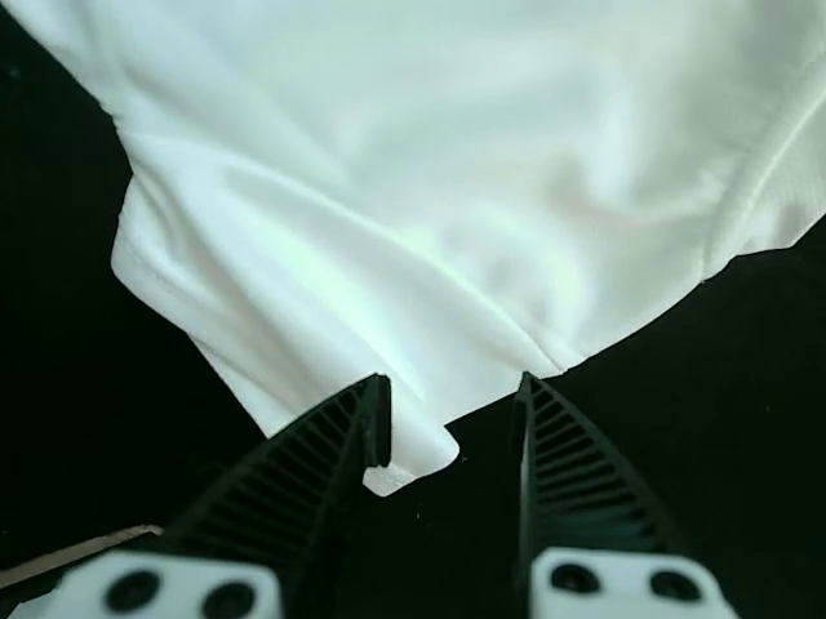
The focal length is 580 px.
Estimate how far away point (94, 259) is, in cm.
17.5
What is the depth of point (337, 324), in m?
0.179
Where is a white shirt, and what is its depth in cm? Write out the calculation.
Pixel: (448, 196)
Endpoints: (115, 246), (782, 246)
Apparent span = 782 - 115 = 667 px
Actual span ≈ 20.8 cm
Distance = focal length × actual span / apparent span = 580 × 20.8 / 667 = 18.1 cm
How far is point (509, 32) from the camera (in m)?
0.167
